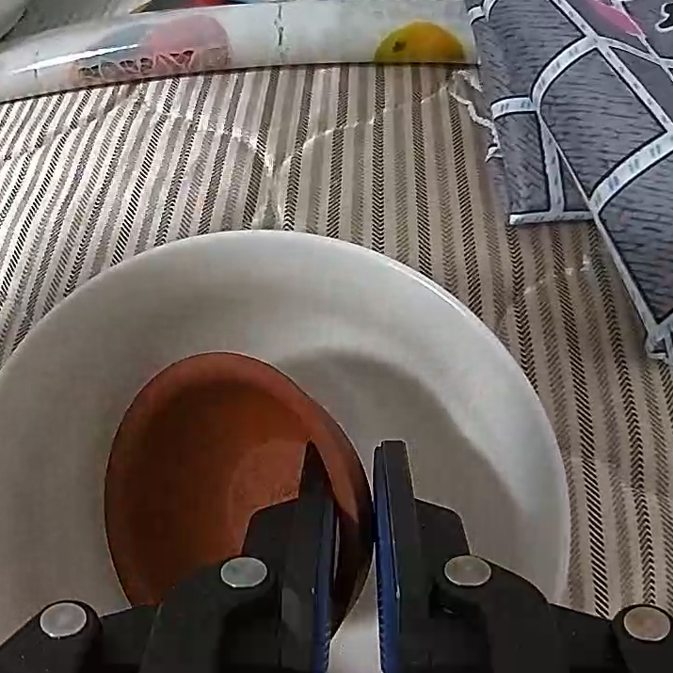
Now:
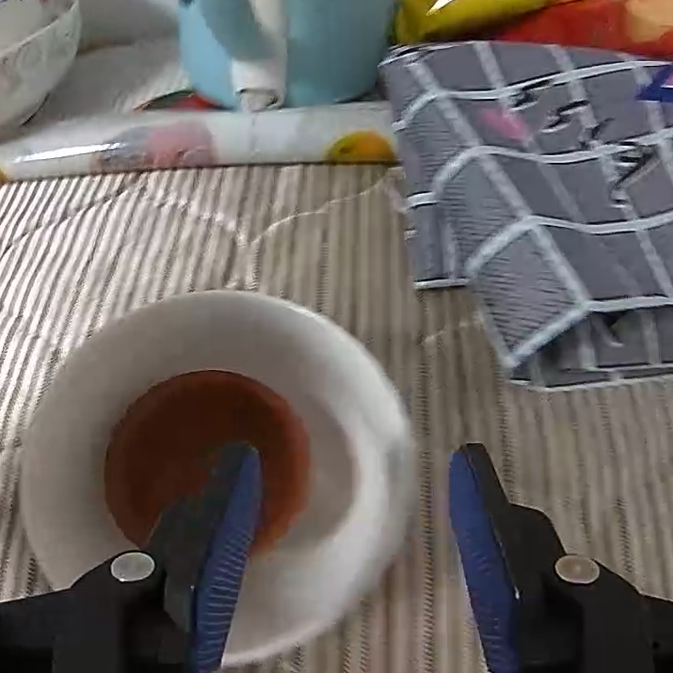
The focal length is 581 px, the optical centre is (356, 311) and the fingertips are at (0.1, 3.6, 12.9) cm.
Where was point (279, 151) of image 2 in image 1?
[313, 47]
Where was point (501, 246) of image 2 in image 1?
[639, 168]
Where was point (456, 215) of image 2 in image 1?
[570, 125]
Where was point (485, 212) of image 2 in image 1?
[613, 122]
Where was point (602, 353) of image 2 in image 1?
out of view
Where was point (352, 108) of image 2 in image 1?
out of view
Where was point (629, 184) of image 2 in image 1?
out of view
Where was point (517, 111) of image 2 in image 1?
[623, 3]
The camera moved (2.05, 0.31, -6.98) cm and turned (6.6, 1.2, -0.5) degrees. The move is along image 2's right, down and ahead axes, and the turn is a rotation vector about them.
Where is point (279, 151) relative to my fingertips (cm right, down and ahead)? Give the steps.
In image 1: (313, 47)
Lens distortion: too large to triangulate
Depth ≈ 31.5 cm
Right of the camera ≈ -4.3 cm
Down from the camera ≈ -9.0 cm
Offset = (right, down, depth) − fingertips = (-4.3, -9.0, 31.5) − (0.1, 3.6, 12.9) = (-4.4, -12.6, 18.6) cm
If I closed now, would that point be between the fingertips? no
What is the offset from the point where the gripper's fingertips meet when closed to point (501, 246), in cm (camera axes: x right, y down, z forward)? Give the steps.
In image 1: (639, 168)
Lens distortion: too large to triangulate
Depth ≈ 21.8 cm
Right of the camera ≈ 5.6 cm
Down from the camera ≈ -2.5 cm
Offset = (right, down, depth) − fingertips = (5.6, -2.5, 21.8) − (0.1, 3.6, 12.9) = (5.5, -6.1, 8.9) cm
If I closed now, would that point be between the fingertips? no
